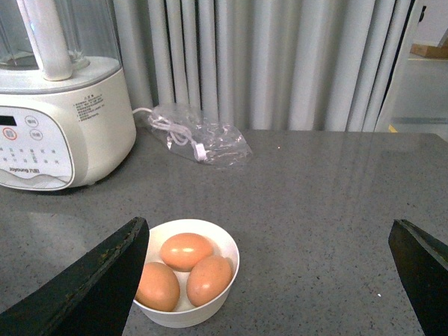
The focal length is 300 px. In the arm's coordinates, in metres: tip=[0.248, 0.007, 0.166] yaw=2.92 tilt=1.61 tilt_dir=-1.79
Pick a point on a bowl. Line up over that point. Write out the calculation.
Bowl: at (187, 315)
Going straight down, the gripper lands: below the image
Offset right in the image ≈ -0.059 m
Offset up in the image ≈ 0.093 m
Image right, in the arm's axes = (cos(yaw), sin(yaw)) = (cos(2.92), sin(2.92)) = (-0.976, 0.220)
Image up, in the arm's axes = (-sin(yaw), cos(yaw)) = (-0.220, -0.976)
Move = offset right × image right + offset up × image up = -0.059 × (-0.976, 0.220) + 0.093 × (-0.220, -0.976) = (0.037, -0.104) m
Goal = tip + move = (0.248, 0.007) + (0.037, -0.104) = (0.285, -0.097) m
Distance to move = √(0.037² + (-0.104)²) = 0.110 m
Lined up already (within 0.02 m)? 0.110 ≥ 0.02, so no
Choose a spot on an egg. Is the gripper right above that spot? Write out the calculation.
Egg: at (158, 287)
Going straight down, the gripper lands: below the image
Offset right in the image ≈ -0.090 m
Offset up in the image ≈ 0.116 m
Image right, in the arm's axes = (cos(yaw), sin(yaw)) = (cos(2.92), sin(2.92)) = (-0.976, 0.220)
Image up, in the arm's axes = (-sin(yaw), cos(yaw)) = (-0.220, -0.976)
Move = offset right × image right + offset up × image up = -0.090 × (-0.976, 0.220) + 0.116 × (-0.220, -0.976) = (0.062, -0.133) m
Goal = tip + move = (0.248, 0.007) + (0.062, -0.133) = (0.310, -0.126) m
Distance to move = √(0.062² + (-0.133)²) = 0.147 m
Lined up (within 0.02 m)? 0.147 ≥ 0.02, so no
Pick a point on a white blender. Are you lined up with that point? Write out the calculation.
White blender: at (69, 132)
Going straight down, the gripper lands: below the image
Offset right in the image ≈ -0.244 m
Offset up in the image ≈ 0.297 m
Image right, in the arm's axes = (cos(yaw), sin(yaw)) = (cos(2.92), sin(2.92)) = (-0.976, 0.220)
Image up, in the arm's axes = (-sin(yaw), cos(yaw)) = (-0.220, -0.976)
Move = offset right × image right + offset up × image up = -0.244 × (-0.976, 0.220) + 0.297 × (-0.220, -0.976) = (0.173, -0.344) m
Goal = tip + move = (0.248, 0.007) + (0.173, -0.344) = (0.421, -0.337) m
Distance to move = √(0.173² + (-0.344)²) = 0.385 m
Lined up (within 0.02 m)? 0.385 ≥ 0.02, so no
